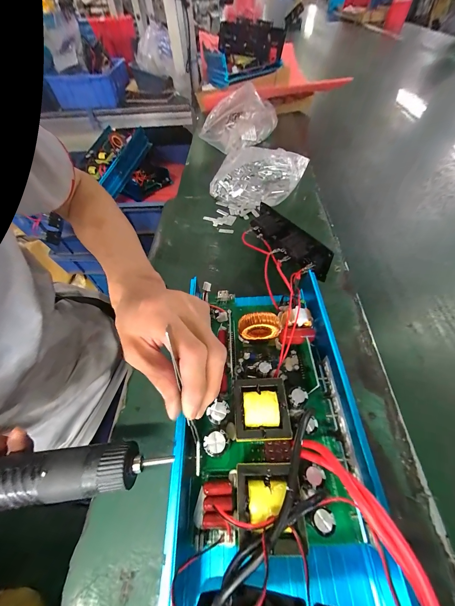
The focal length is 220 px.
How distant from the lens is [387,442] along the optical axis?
202 millimetres

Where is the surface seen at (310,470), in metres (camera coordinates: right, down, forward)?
(0.060, 0.122, 0.162)

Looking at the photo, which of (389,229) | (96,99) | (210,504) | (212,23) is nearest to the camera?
(210,504)

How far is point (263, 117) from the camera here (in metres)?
0.48

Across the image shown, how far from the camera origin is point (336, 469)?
0.14 meters

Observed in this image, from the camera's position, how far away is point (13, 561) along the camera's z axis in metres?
0.69

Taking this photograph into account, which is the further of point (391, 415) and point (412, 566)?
point (391, 415)

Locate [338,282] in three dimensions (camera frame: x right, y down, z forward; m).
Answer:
(0.149, -0.027, 0.298)

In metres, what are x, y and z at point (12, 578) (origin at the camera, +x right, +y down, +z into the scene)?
(-0.631, 0.812, 0.655)

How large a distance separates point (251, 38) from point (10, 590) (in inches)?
61.16

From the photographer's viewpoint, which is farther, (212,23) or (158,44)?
(212,23)

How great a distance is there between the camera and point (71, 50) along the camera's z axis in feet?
2.18

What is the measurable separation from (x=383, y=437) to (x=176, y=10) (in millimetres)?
942

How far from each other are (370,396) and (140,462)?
0.22 m

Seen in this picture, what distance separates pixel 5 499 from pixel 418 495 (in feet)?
1.04

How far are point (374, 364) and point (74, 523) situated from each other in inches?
46.18

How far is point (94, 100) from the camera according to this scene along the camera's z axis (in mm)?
717

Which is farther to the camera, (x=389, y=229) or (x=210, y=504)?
(x=389, y=229)

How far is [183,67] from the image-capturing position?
655 mm

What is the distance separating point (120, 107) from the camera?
0.75 meters

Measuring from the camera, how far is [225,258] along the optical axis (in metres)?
0.36

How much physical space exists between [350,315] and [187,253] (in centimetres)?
26.5

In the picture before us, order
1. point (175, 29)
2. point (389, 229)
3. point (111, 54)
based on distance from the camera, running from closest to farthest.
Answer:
point (175, 29)
point (111, 54)
point (389, 229)
